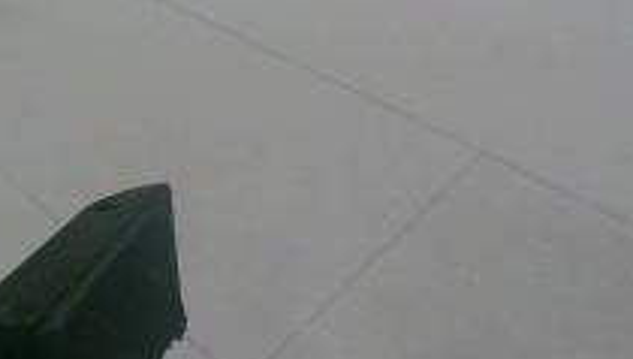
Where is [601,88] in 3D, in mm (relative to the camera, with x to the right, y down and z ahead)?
(89, -28, 198)

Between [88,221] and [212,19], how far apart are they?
0.598ft

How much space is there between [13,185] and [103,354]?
0.469 feet

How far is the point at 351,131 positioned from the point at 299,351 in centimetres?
7.6

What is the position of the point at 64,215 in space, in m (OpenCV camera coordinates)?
(-0.070, 0.010, 0.189)

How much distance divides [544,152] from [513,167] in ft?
0.036

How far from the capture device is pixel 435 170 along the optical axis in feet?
0.601

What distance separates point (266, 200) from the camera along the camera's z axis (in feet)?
0.602

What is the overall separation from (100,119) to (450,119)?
0.112m

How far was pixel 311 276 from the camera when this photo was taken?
0.163 meters

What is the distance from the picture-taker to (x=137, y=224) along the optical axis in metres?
0.086

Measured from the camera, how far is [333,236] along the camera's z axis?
171mm

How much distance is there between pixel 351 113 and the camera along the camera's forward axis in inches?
8.11

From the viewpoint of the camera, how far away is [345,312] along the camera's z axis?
0.154 meters

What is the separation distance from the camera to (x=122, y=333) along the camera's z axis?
0.080 m

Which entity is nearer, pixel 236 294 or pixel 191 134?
pixel 236 294

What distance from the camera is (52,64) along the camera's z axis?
24.6cm

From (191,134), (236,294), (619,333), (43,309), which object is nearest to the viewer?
(43,309)

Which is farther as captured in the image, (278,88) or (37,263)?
(278,88)

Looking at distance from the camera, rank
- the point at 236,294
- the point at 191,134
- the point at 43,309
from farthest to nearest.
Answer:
the point at 191,134
the point at 236,294
the point at 43,309

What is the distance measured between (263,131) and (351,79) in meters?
0.035

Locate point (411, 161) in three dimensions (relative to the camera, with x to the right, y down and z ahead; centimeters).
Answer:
(2.8, -0.5, 18.7)

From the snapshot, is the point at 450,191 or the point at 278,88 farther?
the point at 278,88
